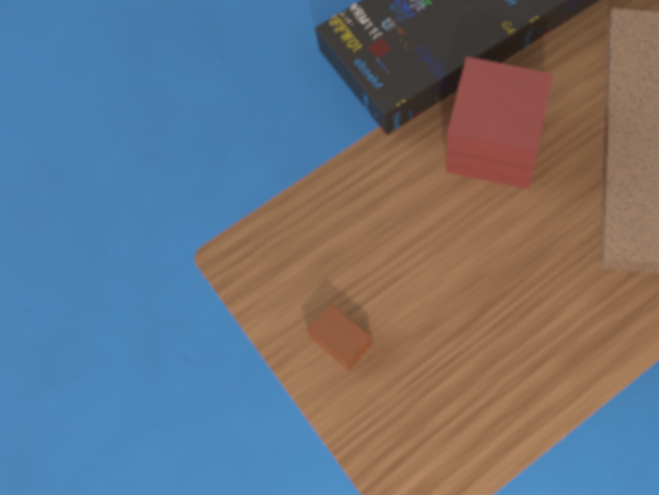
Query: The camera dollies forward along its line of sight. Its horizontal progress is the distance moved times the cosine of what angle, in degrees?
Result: 68
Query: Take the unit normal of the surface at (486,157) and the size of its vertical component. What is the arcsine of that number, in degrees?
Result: 0
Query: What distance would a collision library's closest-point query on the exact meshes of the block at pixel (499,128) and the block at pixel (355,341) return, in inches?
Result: 4.9
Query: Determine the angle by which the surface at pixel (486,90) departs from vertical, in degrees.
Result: 90
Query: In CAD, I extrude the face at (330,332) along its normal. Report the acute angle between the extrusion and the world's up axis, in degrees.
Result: 1
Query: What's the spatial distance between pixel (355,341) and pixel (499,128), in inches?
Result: 6.4
